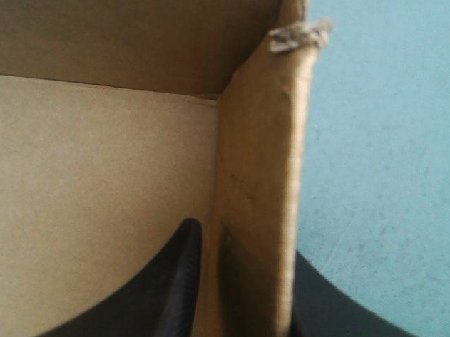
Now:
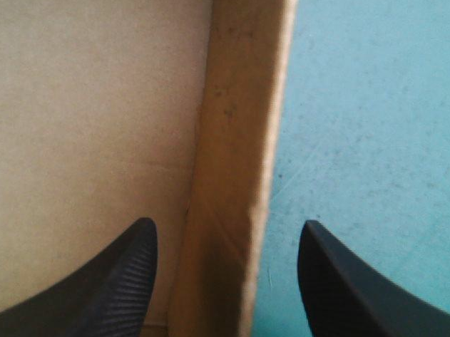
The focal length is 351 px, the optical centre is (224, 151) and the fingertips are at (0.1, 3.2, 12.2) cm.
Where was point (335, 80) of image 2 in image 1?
[349, 170]
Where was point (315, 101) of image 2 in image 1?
[330, 193]
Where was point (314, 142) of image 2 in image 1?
[335, 238]
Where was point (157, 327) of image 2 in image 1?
out of view
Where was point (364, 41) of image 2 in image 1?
[374, 126]
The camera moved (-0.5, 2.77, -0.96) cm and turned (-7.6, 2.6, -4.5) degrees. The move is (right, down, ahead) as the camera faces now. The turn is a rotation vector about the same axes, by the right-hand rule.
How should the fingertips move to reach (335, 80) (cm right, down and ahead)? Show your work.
Same point in image 1: (349, 170)
Lens distortion: small
Corrected for the turn = (349, 170) rotated by (7.6, -2.6, 4.5) degrees = (331, 132)
Disparity in y = 132 - 80 = 52 px
Pixels from centre = 132 - 151 = -19 px
Depth = (focal length · move down - pixels from centre · move ahead) / disparity = (351 · 2.77 - (-19) · (-0.96)) / 52 = (972.27 - 18.24) / 52 = 954.03 / 52 = 18.3 cm
Right of the camera = (x - centre x) · depth / focal length = (335 - 224) · 18.3 / 351 = 5.8 cm
Down from the camera = (y - centre y) · depth / focal length = (80 - 151) · 18.3 / 351 = -3.7 cm
Offset = (right, down, depth) - fingertips = (5.8, -3.7, 18.3) - (0.1, 3.2, 12.2) = (5.7, -6.9, 6.1) cm
Between the fingers? no
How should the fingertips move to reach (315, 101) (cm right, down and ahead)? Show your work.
Same point in image 1: (330, 193)
Lens distortion: small
Corrected for the turn = (330, 193) rotated by (7.6, -2.6, 4.5) degrees = (310, 153)
Disparity in y = 153 - 101 = 52 px
Pixels from centre = 153 - 151 = 2 px
Depth = (focal length · move down - pixels from centre · move ahead) / disparity = (351 · 2.77 - 2 · (-0.96)) / 52 = (972.27 - (-1.92)) / 52 = 974.19 / 52 = 18.7 cm
Right of the camera = (x - centre x) · depth / focal length = (315 - 224) · 18.7 / 351 = 4.8 cm
Down from the camera = (y - centre y) · depth / focal length = (101 - 151) · 18.7 / 351 = -2.7 cm
Offset = (right, down, depth) - fingertips = (4.8, -2.7, 18.7) - (0.1, 3.2, 12.2) = (4.7, -5.9, 6.5) cm
Between the fingers? no
